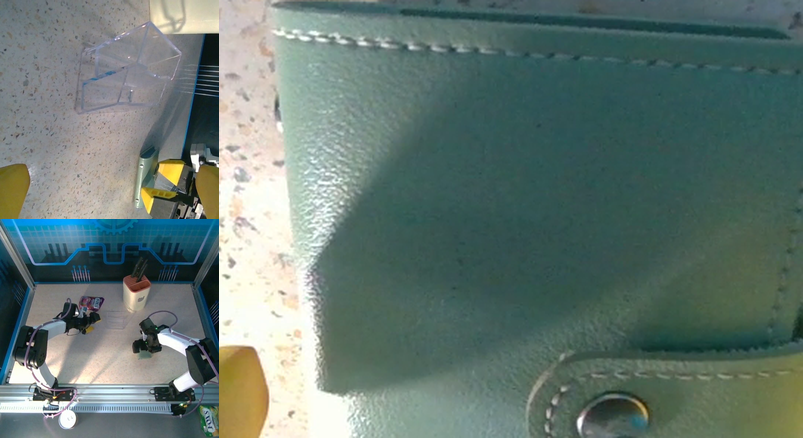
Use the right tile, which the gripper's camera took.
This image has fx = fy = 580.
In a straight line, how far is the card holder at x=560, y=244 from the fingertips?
Roughly 2.8 cm.
